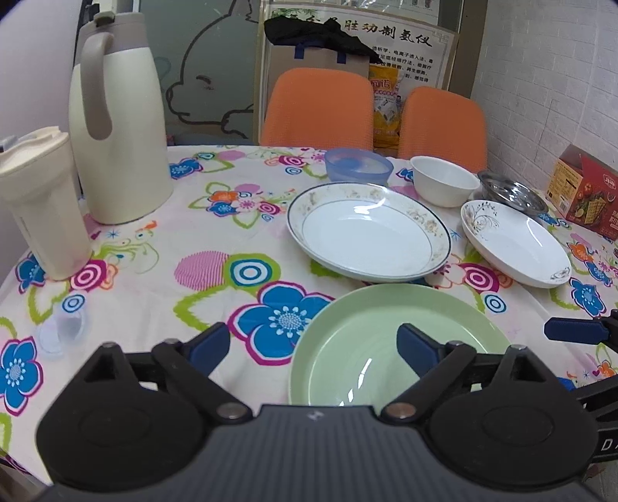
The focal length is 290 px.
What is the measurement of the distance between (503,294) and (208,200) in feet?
1.252

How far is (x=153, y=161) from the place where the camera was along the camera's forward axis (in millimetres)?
300

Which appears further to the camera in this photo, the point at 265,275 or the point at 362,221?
the point at 362,221

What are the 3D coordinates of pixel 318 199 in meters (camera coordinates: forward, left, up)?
(0.342, 0.002, 0.069)

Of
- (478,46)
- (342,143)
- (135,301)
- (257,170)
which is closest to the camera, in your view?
(135,301)

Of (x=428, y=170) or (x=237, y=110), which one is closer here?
(x=428, y=170)

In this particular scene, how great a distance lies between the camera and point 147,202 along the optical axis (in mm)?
314

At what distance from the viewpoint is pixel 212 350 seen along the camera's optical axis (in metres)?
0.118

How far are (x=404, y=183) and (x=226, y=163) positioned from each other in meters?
0.305

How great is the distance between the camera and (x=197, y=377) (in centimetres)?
7.2

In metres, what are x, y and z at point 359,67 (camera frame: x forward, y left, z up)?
(1.035, -0.170, 0.809)

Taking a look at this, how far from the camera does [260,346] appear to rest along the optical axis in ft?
0.670

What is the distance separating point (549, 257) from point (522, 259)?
5.1cm

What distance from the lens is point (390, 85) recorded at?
3.823ft

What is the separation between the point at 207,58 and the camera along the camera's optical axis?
1139 mm

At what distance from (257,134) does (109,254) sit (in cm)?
129.4

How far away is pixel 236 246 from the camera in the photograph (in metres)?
0.291

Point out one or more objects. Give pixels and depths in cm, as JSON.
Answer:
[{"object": "table", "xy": [154, 278], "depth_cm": 24.1}]
